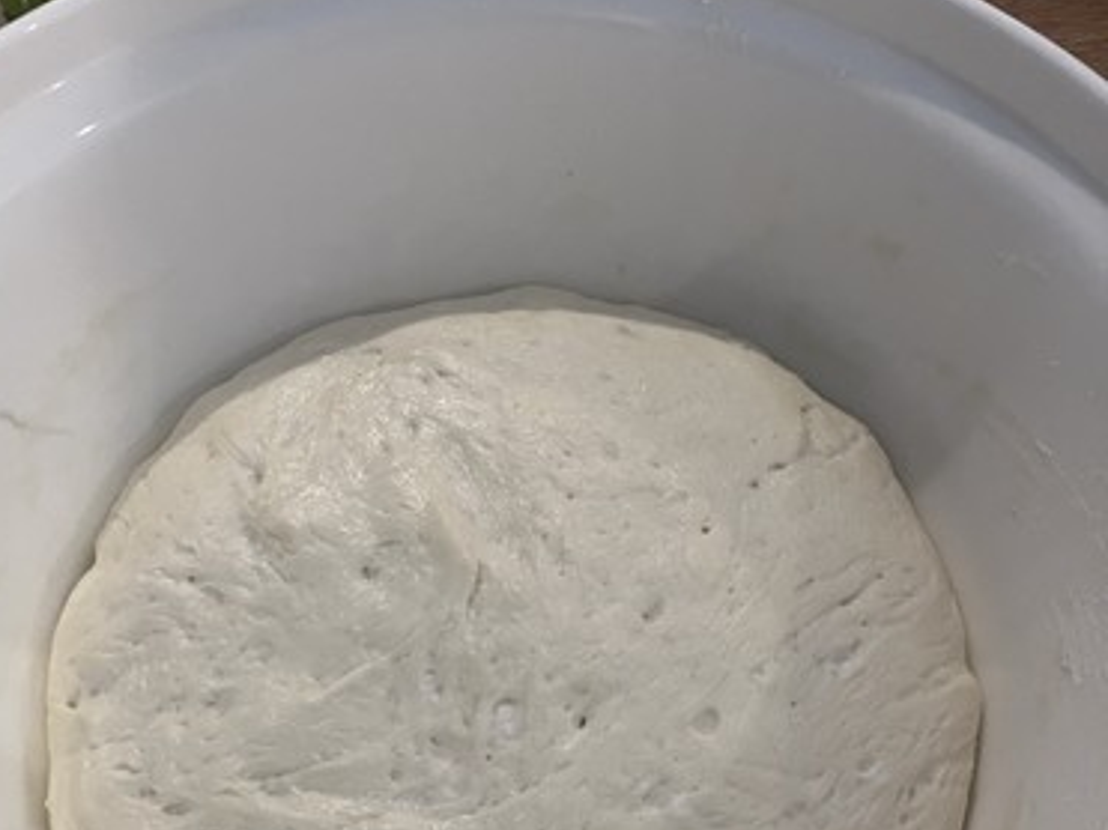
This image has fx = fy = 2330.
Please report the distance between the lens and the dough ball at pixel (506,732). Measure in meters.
Approx. 0.563 meters
